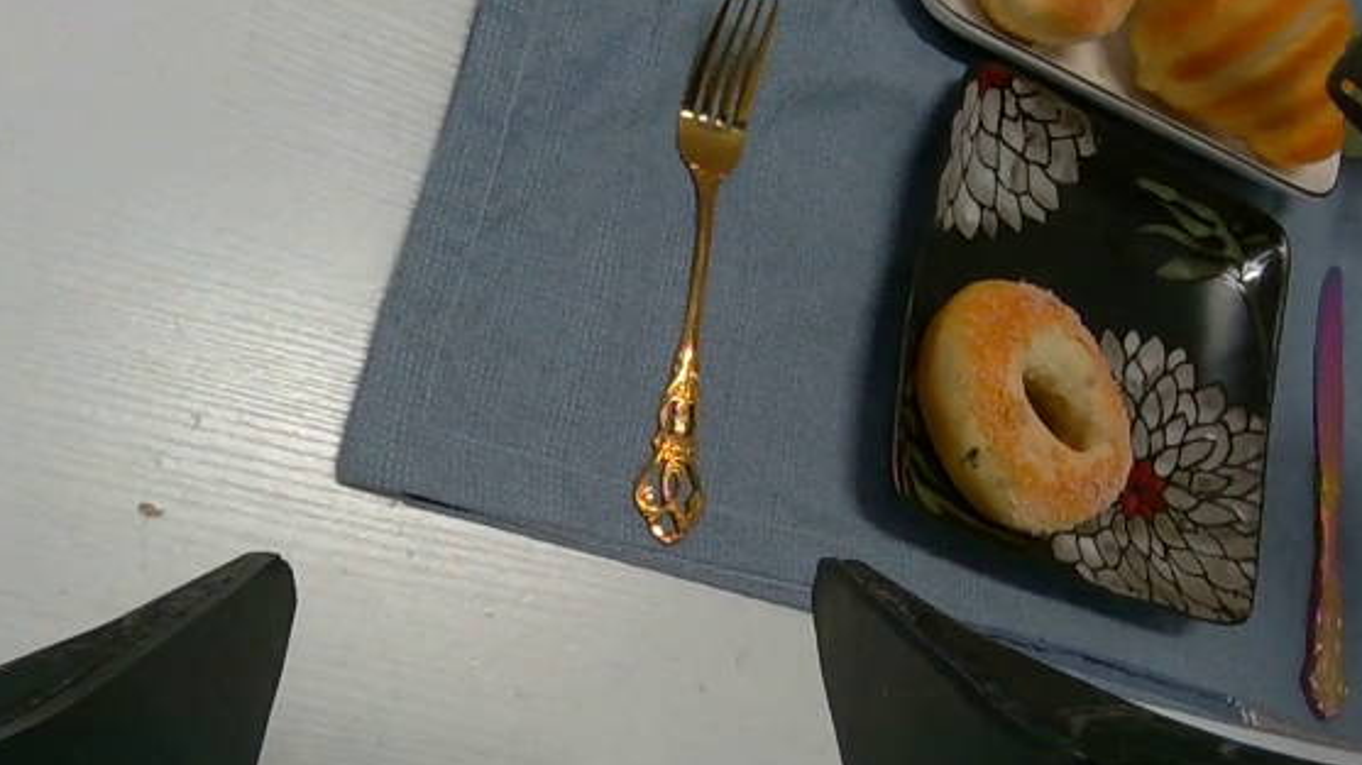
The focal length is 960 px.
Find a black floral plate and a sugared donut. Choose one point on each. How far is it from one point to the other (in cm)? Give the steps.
Black floral plate: pixel (1060, 199), depth ≈ 40.6 cm
Sugared donut: pixel (1018, 389), depth ≈ 33.8 cm
Offset in the image plane ≈ 10.0 cm
Depth offset = 40.6 − 33.8 = 6.8 cm
Total distance = √(offset in the image plane² + depth offset²) = √(10.0² + 6.8²) = 12.1 cm
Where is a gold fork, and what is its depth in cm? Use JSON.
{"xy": [725, 84], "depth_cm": 35.7}
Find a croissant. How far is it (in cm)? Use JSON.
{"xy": [1240, 23], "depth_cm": 38.6}
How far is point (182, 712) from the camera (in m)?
0.113
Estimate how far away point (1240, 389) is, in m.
0.420
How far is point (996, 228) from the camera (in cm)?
39.3
